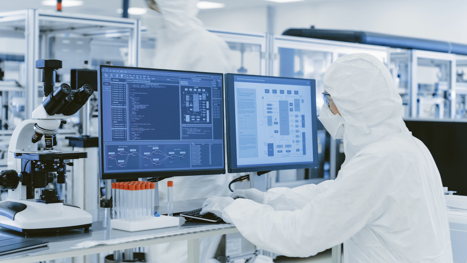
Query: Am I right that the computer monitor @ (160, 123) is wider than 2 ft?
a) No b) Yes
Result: a)
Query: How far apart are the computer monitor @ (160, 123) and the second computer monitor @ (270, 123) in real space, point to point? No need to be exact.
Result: 2 ft
